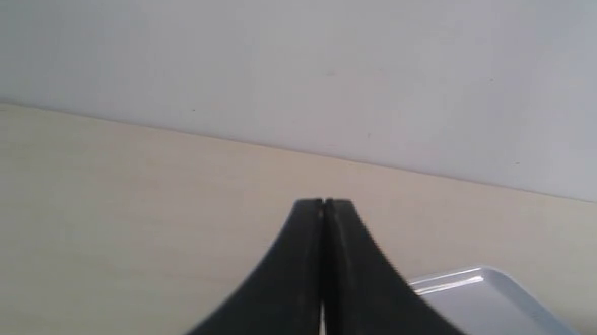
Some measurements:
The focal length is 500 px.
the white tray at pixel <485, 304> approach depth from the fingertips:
30 cm.
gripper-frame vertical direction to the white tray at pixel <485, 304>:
Down.
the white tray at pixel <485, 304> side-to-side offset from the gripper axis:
Right by 16 cm.
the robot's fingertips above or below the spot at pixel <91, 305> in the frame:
Above.
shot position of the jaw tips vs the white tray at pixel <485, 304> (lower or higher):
Higher.
